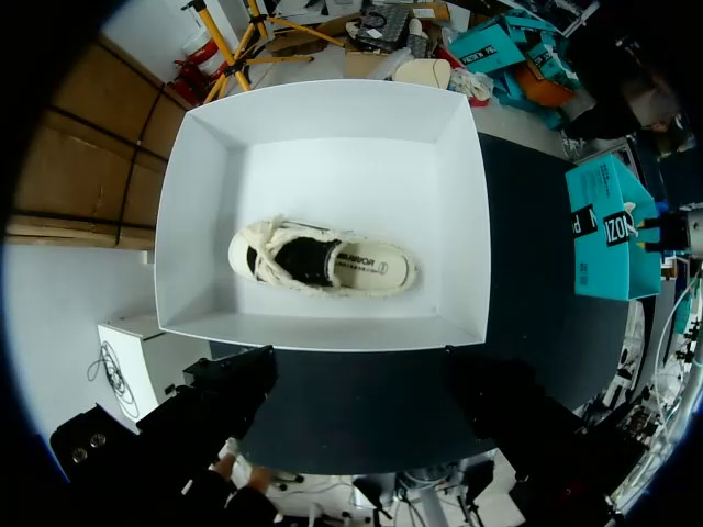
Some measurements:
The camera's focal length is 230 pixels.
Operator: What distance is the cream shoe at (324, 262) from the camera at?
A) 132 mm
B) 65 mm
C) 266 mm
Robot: C
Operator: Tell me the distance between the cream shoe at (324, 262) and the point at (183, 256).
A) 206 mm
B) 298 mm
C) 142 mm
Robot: A
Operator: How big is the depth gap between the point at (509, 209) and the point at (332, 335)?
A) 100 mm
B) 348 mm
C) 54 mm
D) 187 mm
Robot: A
